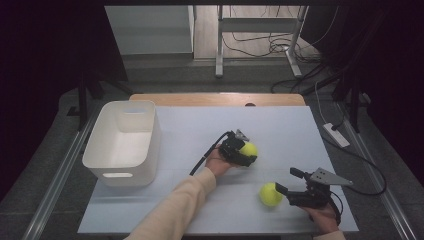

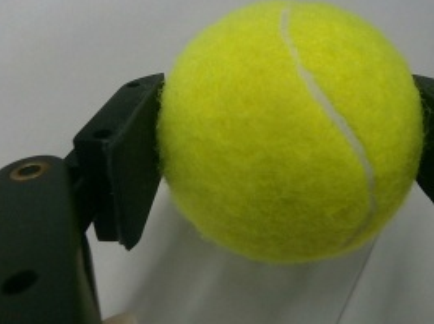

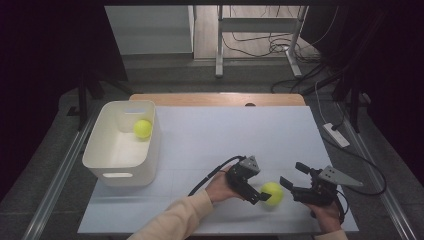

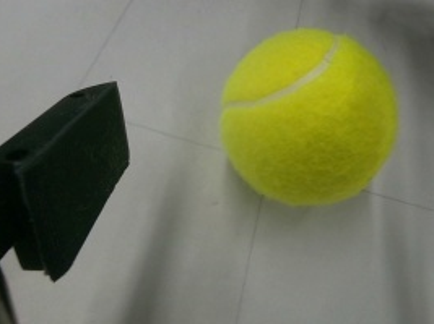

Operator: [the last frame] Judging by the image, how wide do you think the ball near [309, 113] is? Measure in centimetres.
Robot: 6.1 cm
